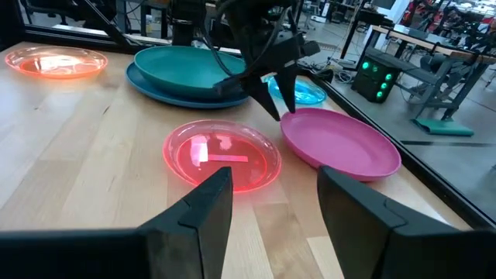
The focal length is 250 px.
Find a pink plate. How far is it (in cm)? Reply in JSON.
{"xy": [328, 138], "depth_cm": 45.5}
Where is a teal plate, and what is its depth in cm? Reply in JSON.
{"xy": [181, 70], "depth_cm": 57.0}
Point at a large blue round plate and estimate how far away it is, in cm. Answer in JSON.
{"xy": [136, 80], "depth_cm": 46.7}
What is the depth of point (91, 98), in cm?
41.4
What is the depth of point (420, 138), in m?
3.040
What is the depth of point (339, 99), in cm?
61.5
